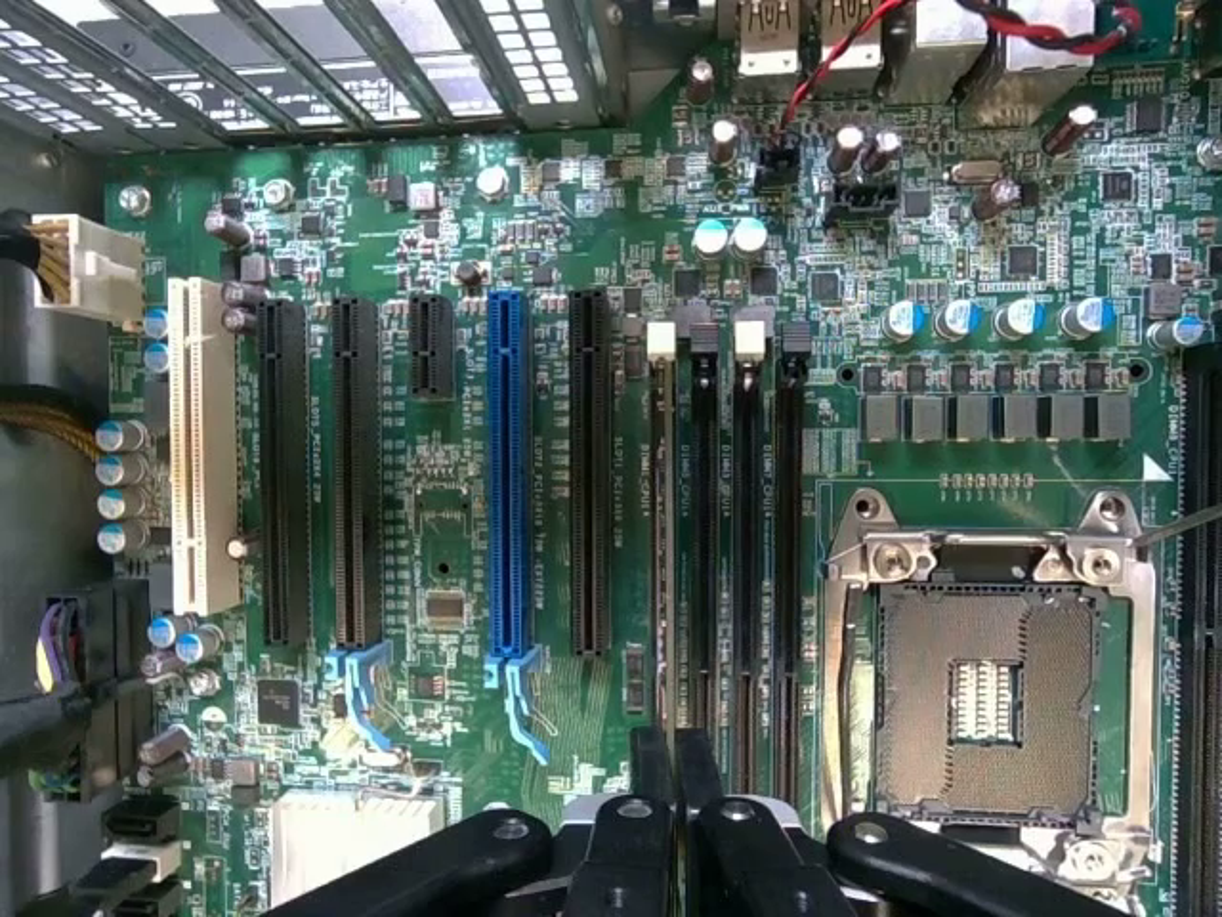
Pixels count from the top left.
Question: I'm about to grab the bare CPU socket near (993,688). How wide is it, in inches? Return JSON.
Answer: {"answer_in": 2.0}

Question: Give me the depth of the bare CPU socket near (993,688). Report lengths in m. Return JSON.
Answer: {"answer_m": 0.181}

